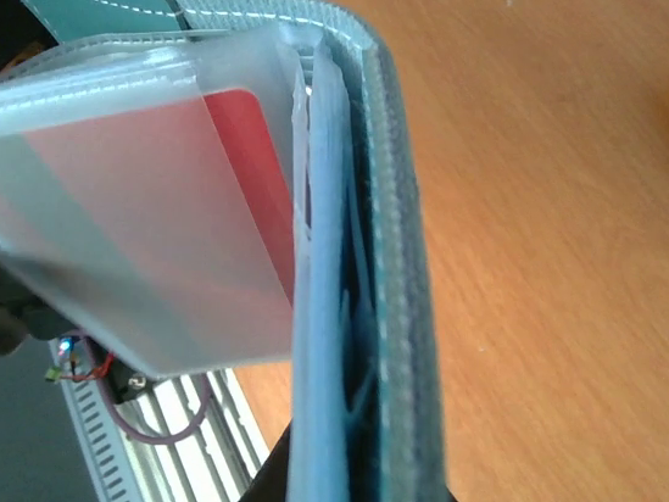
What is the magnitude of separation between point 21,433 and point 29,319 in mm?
201

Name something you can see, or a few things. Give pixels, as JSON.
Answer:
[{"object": "red credit card", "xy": [256, 176]}, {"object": "holder", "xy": [390, 334]}]

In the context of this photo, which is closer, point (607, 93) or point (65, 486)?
point (607, 93)

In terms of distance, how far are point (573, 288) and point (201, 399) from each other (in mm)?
334

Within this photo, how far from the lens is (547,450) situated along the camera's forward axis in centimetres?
35.2

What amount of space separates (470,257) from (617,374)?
139mm

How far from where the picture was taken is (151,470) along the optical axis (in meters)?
0.436

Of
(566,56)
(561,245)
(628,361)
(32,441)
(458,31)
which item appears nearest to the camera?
(628,361)

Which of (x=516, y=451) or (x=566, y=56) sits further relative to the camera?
(x=566, y=56)

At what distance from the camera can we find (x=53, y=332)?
0.395m

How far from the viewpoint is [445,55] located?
17.54 inches

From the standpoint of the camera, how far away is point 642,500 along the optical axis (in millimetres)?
328

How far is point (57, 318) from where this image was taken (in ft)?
1.227

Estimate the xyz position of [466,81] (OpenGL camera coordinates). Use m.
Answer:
(0.120, 0.155, -0.434)

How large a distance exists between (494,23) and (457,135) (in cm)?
11.4

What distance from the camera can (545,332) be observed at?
1.215 feet

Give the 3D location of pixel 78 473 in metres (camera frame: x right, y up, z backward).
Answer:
(-0.246, -0.214, -0.458)

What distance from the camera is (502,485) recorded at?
1.166 feet
